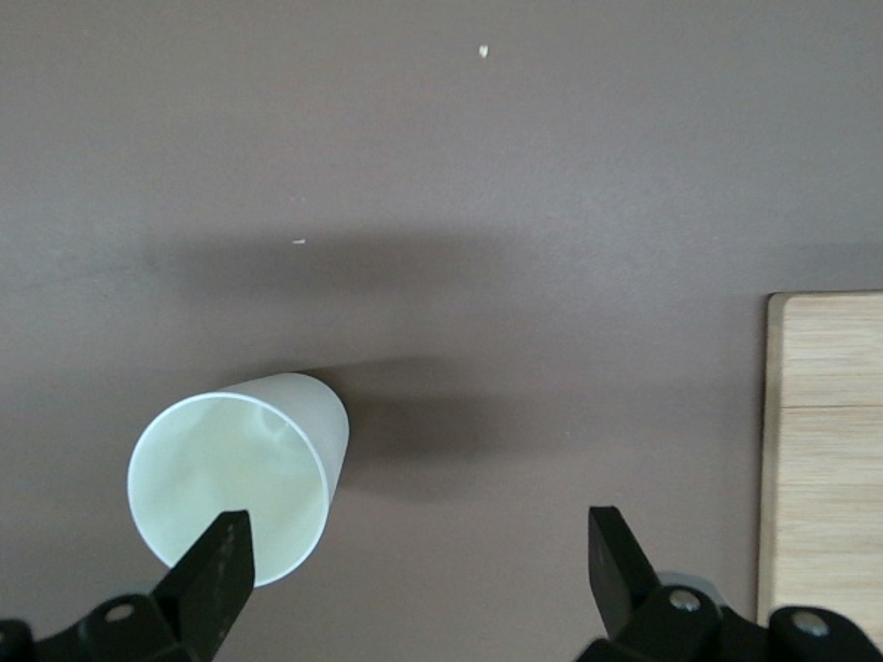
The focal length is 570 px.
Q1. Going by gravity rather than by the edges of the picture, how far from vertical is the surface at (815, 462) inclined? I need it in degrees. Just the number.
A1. 90

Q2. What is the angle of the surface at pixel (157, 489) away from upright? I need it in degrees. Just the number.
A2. 11

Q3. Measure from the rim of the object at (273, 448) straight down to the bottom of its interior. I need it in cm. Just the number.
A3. 7.7

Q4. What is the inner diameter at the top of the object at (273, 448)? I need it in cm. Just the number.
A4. 7.2

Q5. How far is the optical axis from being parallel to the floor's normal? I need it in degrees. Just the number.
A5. 9

